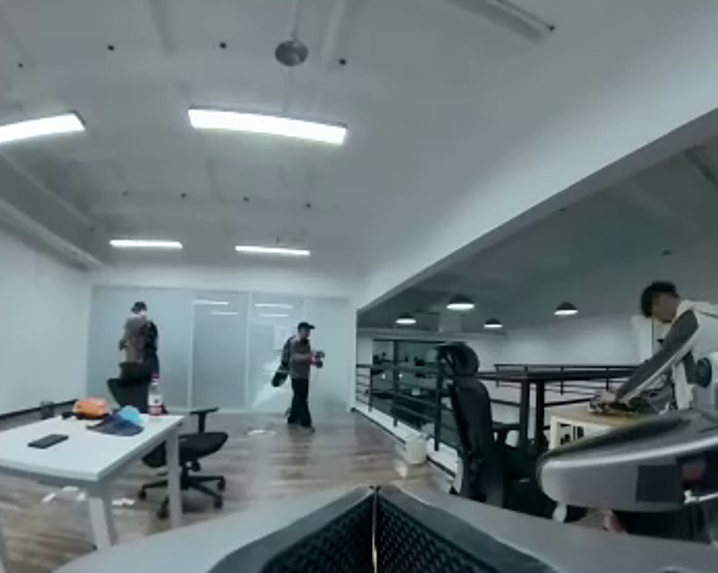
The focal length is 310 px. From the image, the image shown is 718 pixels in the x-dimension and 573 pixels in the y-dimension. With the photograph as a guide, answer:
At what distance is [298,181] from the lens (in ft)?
15.447

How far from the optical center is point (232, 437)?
3.723m

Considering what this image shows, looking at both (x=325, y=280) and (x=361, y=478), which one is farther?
(x=325, y=280)

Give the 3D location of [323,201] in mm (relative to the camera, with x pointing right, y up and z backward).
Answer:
(-598, 1450, -5334)

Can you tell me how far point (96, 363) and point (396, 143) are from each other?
635.6 cm

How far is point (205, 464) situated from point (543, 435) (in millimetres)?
3062

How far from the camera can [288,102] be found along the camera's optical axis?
3152 millimetres

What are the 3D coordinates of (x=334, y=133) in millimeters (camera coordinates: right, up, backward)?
(-202, 1227, -2436)

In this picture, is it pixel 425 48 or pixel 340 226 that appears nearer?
pixel 425 48

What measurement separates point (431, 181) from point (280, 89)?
1.946 m

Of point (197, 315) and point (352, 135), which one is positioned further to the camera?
point (197, 315)

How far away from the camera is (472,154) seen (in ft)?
9.381

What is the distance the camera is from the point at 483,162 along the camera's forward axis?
2680 millimetres

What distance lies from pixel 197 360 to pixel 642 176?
7684 millimetres

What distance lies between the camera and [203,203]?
17.444 ft

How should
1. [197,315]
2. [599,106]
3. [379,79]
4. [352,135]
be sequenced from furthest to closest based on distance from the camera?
[197,315] → [352,135] → [379,79] → [599,106]

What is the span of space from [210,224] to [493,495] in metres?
6.293

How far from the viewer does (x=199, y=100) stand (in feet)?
9.887

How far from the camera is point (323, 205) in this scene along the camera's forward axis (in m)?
5.454

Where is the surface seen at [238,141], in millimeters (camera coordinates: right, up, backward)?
(-1497, 1842, -3746)

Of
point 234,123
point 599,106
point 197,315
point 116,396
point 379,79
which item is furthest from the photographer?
point 197,315

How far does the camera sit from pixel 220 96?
2984 millimetres

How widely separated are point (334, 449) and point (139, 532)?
242.5 cm
